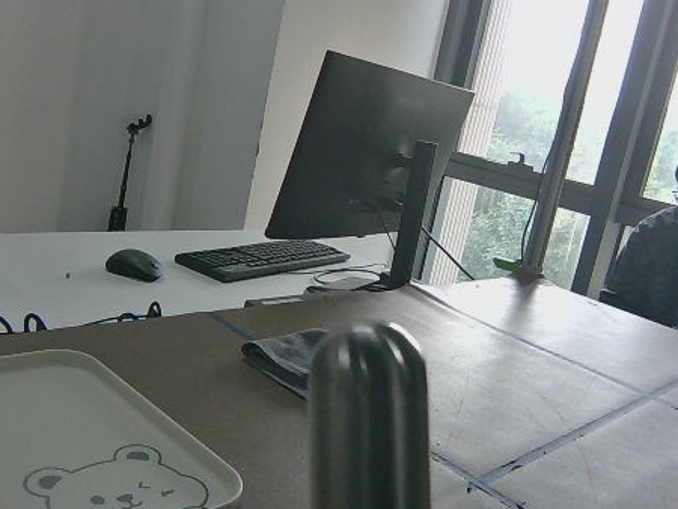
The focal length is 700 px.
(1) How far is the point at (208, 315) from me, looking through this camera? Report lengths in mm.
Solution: 854 mm
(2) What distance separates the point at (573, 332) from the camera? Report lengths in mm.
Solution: 1119 mm
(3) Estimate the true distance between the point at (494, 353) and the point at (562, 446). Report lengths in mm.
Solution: 244 mm
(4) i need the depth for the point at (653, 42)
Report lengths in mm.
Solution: 2611 mm
